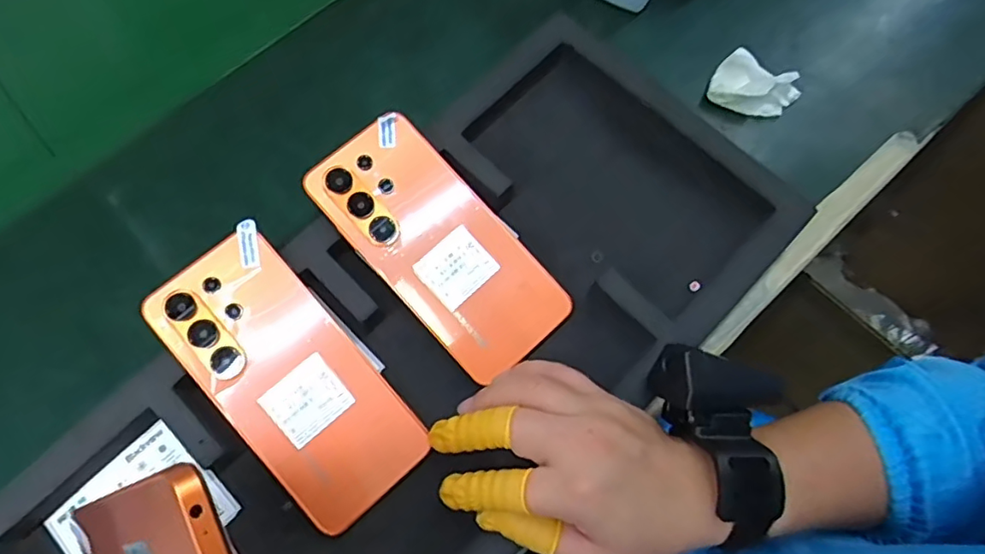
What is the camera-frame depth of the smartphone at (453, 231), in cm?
35.0
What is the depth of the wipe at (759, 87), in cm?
41.1
